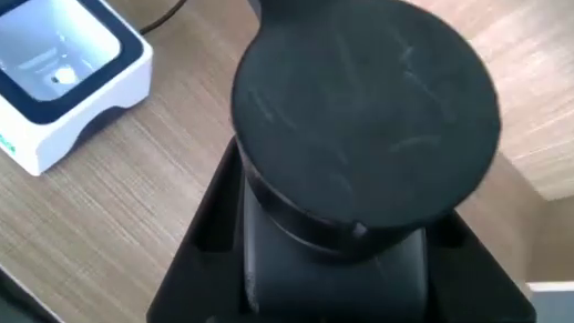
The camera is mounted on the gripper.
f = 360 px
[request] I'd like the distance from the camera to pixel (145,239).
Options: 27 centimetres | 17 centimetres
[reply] 27 centimetres
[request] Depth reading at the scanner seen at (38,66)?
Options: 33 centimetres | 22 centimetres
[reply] 22 centimetres
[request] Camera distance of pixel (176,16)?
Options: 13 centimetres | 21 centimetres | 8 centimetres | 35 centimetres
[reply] 35 centimetres
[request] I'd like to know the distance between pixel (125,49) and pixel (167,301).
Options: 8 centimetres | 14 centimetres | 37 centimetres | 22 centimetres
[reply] 22 centimetres
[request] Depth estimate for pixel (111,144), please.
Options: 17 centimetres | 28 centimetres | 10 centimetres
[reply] 28 centimetres
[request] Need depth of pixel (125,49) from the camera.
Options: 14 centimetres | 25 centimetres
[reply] 25 centimetres
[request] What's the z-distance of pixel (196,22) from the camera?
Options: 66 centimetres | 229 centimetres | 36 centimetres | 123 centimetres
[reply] 36 centimetres
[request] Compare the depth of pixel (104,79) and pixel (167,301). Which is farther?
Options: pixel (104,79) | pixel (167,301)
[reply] pixel (104,79)
